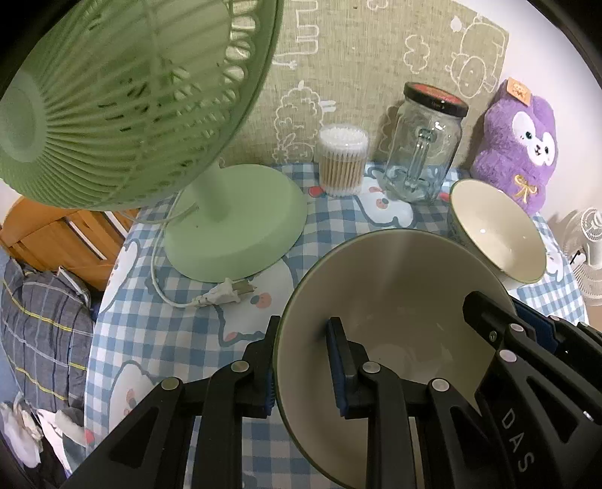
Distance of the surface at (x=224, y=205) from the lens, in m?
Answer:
Around 0.220 m.
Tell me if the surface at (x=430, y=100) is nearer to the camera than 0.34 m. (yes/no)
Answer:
Yes.
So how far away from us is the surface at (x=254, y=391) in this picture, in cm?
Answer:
Around 6.9 cm.
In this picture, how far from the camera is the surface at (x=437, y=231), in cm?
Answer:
Around 23.3 cm.
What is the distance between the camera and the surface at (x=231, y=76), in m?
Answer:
Around 0.061 m.
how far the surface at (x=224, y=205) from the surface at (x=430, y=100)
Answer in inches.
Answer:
Around 9.0 in.
